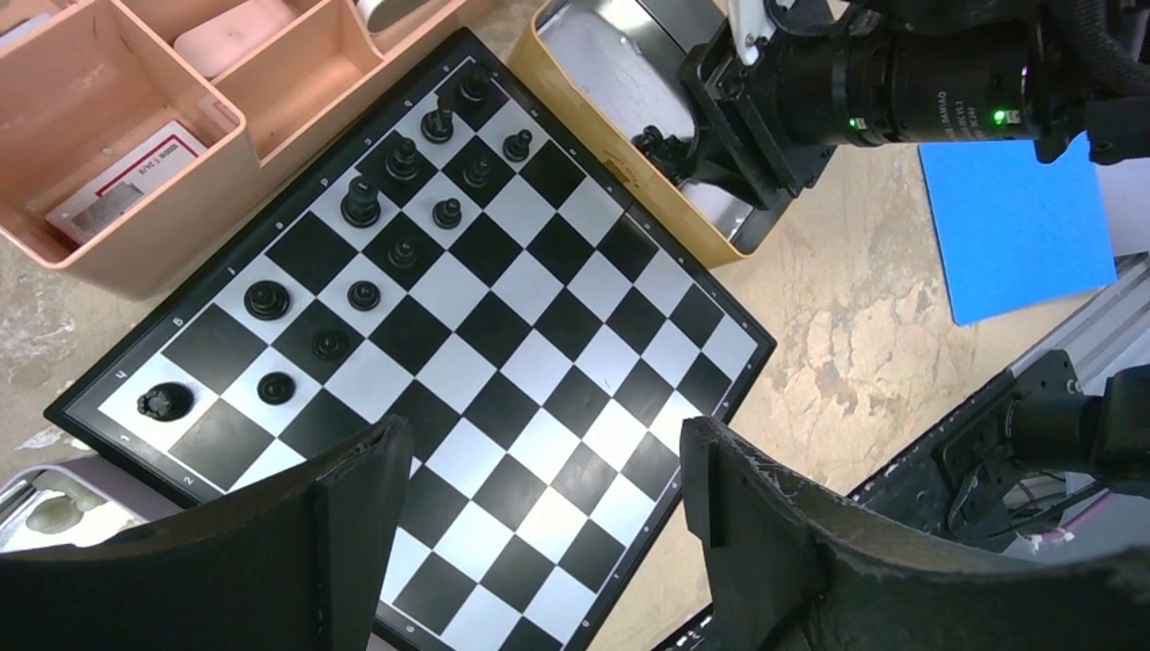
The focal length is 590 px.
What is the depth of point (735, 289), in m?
0.41
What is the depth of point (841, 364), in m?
0.44
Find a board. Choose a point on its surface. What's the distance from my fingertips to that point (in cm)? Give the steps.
Where the fingertips would meet: pixel (553, 429), depth ≈ 14.8 cm
Board: pixel (552, 338), depth ≈ 33.6 cm
Forward = object depth - fingertip depth = 33.6 - 14.8 = 18.8 cm
Right of the fingertips ≈ -1.0 cm
Down from the fingertips ≈ -2.1 cm
Straight-line distance = sqrt(forward^2 + right^2 + down^2) = sqrt(18.8^2 + (-1.0)^2 + (-2.1)^2) = 18.9 cm
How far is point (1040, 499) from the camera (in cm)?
50.1
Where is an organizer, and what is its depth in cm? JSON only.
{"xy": [102, 82], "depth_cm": 23.7}
